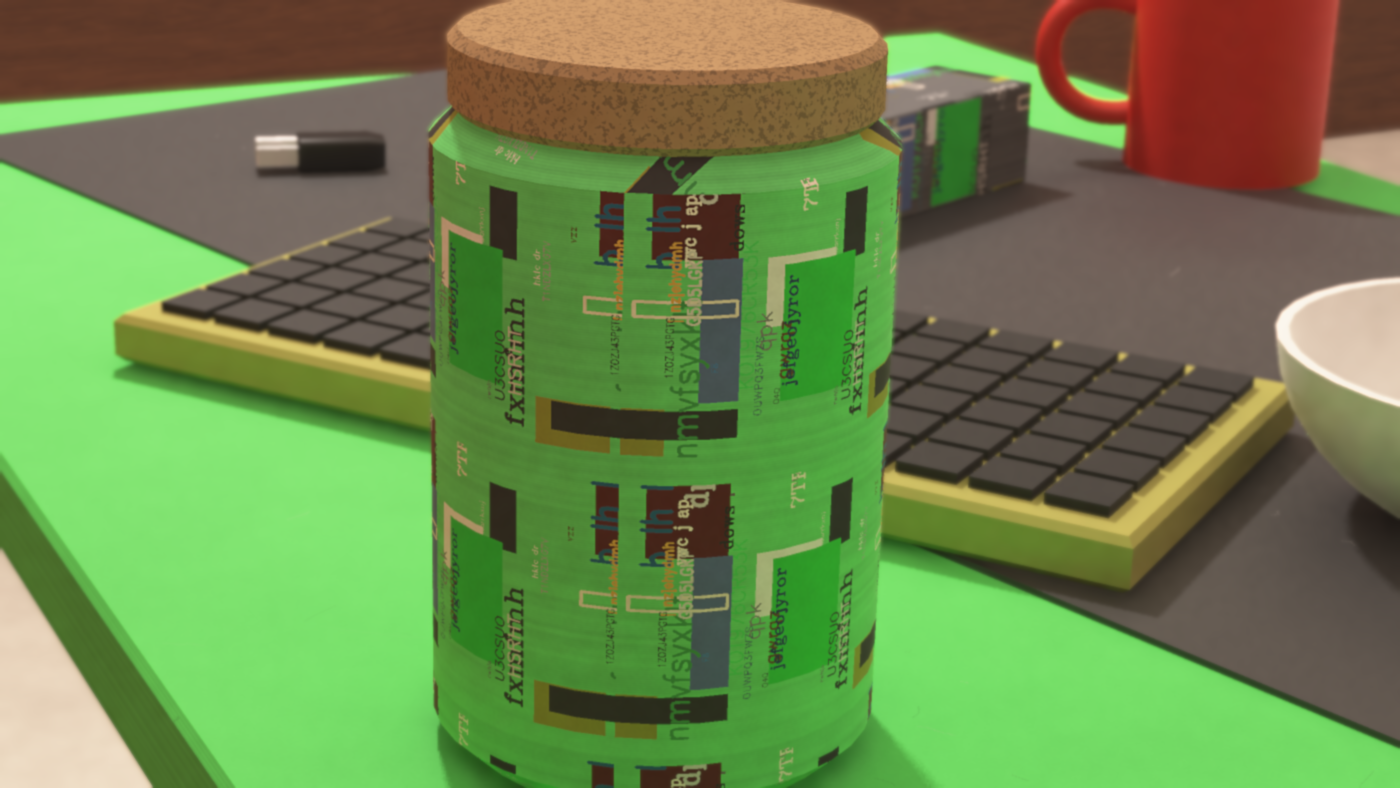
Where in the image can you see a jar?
(659,387)

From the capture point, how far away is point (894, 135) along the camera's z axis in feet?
1.463

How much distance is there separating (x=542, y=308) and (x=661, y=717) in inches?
3.11

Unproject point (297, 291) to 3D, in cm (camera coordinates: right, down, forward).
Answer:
(-11.6, -2.9, 69.5)

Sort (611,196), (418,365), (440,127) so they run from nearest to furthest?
1. (611,196)
2. (440,127)
3. (418,365)

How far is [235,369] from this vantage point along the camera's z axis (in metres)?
0.662

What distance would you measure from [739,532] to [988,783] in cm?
7.9

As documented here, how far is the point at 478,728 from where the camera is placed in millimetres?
456

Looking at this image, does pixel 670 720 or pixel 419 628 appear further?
pixel 419 628

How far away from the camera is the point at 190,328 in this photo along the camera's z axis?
2.195 feet

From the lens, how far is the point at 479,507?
0.441 m

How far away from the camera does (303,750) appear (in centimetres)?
47.1

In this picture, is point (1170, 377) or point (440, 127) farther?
point (1170, 377)

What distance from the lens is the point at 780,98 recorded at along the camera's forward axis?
0.410 metres

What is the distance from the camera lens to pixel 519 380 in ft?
1.397

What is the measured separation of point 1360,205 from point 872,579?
0.495 meters

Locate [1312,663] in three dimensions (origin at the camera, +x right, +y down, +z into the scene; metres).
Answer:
(0.131, 0.058, 0.517)

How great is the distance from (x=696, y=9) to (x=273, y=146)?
0.457 m
